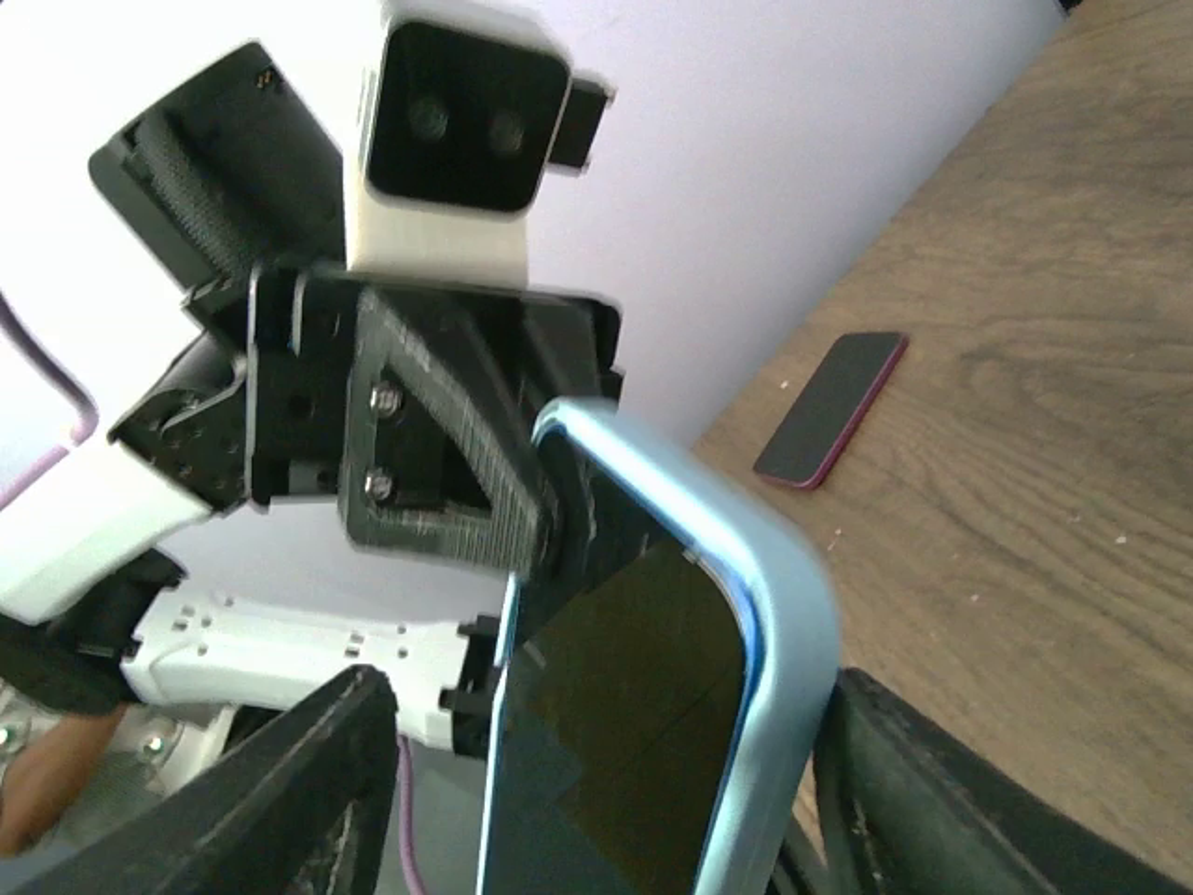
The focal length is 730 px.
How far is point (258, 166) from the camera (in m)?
0.218
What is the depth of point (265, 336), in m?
0.179
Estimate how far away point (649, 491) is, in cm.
9.9
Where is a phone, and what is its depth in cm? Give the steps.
Pixel: (813, 433)
Endpoints: (782, 483), (879, 332)
Apparent size = sqrt((879 - 782)^2 + (483 - 332)^2) = 179 px
Actual size ≈ 14.6 cm
Depth = focal length * actual size / apparent size = 730 * 14.6 / 179 = 59.5 cm
